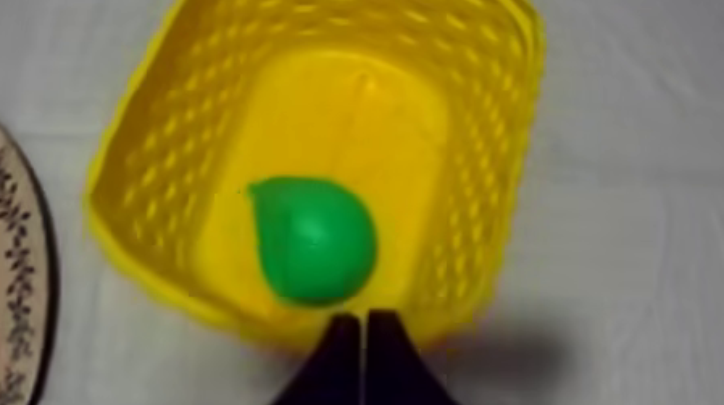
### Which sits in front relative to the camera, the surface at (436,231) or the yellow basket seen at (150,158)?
the yellow basket seen at (150,158)

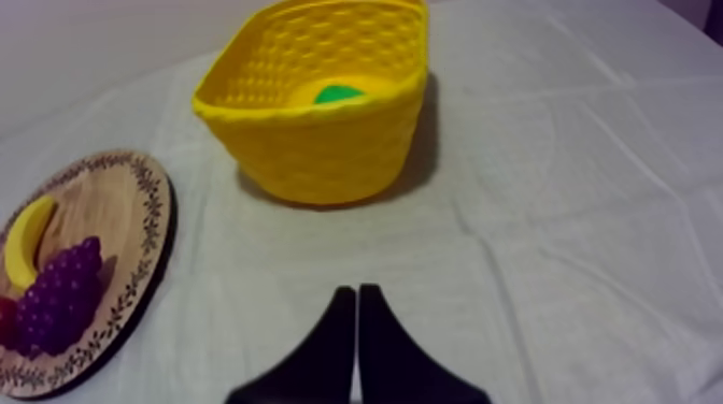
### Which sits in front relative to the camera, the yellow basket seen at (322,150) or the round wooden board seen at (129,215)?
the yellow basket

